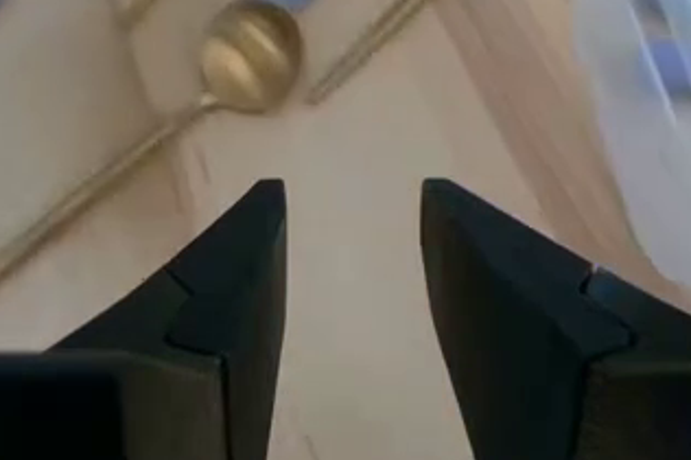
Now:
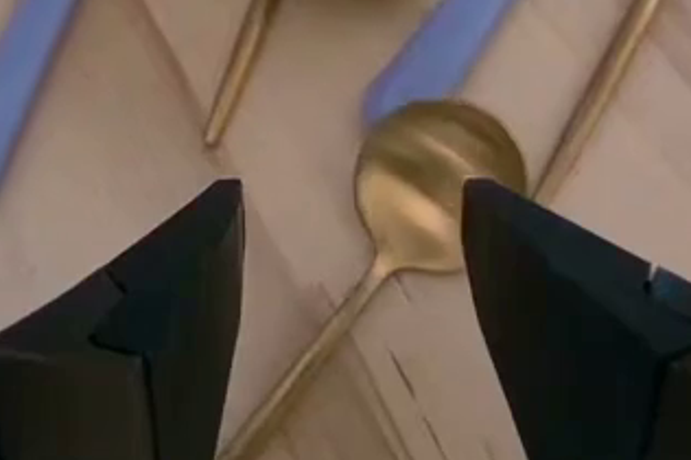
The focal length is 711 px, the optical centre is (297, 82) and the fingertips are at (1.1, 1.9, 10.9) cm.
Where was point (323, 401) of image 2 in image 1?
[146, 173]
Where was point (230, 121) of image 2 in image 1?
[140, 18]
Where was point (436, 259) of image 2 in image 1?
[241, 100]
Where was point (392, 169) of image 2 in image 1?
[225, 41]
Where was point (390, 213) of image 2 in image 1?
[218, 68]
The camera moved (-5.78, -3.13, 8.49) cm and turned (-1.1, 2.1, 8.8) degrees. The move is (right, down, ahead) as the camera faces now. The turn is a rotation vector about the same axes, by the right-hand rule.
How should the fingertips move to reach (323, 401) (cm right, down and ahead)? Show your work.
Match in image 1: (146, 173)
Lens distortion: small
Without the rotation = (146, 173) rotated by (1.1, -2.1, -8.8) degrees = (134, 184)
Shift in y = 184 - 401 = -217 px
Pixels from centre = 184 - 82 = 102 px
Depth = (focal length * move down - pixels from centre * move ahead) / shift = (711 * (-3.13) - 102 * 8.49) / (-217) = (-2225.43 - 865.98) / (-217) = -3091.41 / (-217) = 14.2 cm
Right of the camera = (x - centre x) * depth / focal length = (323 - 297) * 14.2 / 711 = 0.5 cm
Down from the camera = (y - centre y) * depth / focal length = (401 - 82) * 14.2 / 711 = 6.4 cm
Offset = (right, down, depth) - fingertips = (0.5, 6.4, 14.2) - (1.1, 1.9, 10.9) = (-0.6, 4.5, 3.3) cm
Between the fingers? no
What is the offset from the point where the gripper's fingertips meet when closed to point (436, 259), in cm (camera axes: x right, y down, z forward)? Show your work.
Match in image 1: (241, 100)
Lens distortion: small
Without the rotation = (241, 100) rotated by (1.1, -2.1, -8.8) degrees = (217, 97)
Shift in x = 217 - 436 = -219 px
Pixels from centre = 217 - 297 = -80 px
Depth = (focal length * move right - pixels from centre * move ahead) / shift = (711 * (-5.78) - (-80) * 8.49) / (-219) = (-4109.58 - (-679.2)) / (-219) = -3430.38 / (-219) = 15.7 cm
Right of the camera = (x - centre x) * depth / focal length = (436 - 297) * 15.7 / 711 = 3.1 cm
Down from the camera = (y - centre y) * depth / focal length = (259 - 82) * 15.7 / 711 = 3.9 cm
Offset = (right, down, depth) - fingertips = (3.1, 3.9, 15.7) - (1.1, 1.9, 10.9) = (2.0, 2.0, 4.8) cm
Between the fingers? no
